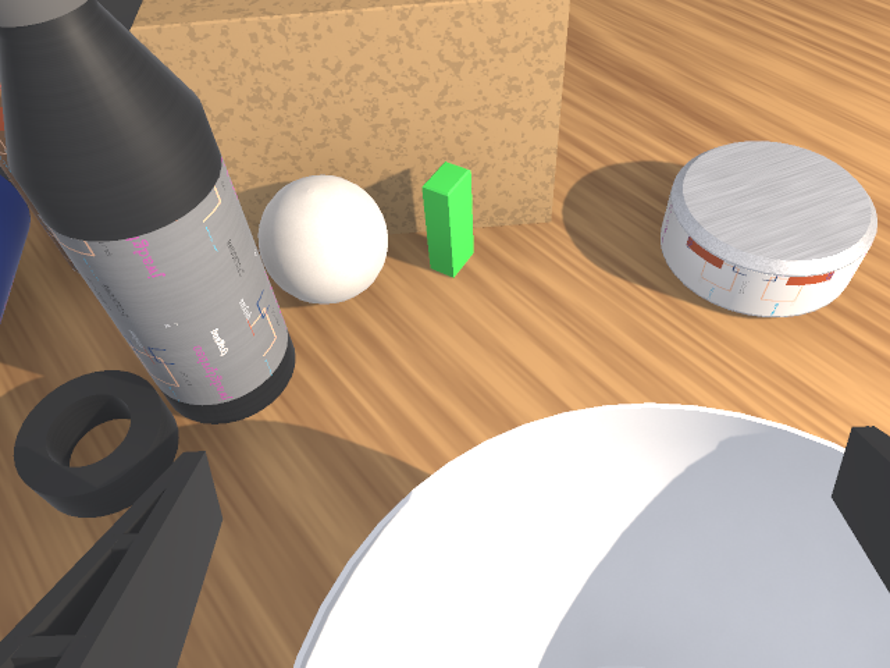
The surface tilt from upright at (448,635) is 34°.
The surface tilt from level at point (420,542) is 77°.
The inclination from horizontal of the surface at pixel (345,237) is 51°.
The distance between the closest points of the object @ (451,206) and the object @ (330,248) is 0.7 inches.
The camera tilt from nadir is 38°.
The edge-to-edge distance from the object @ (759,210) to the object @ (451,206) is 3.5 inches.
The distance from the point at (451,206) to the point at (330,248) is 2.1 inches.
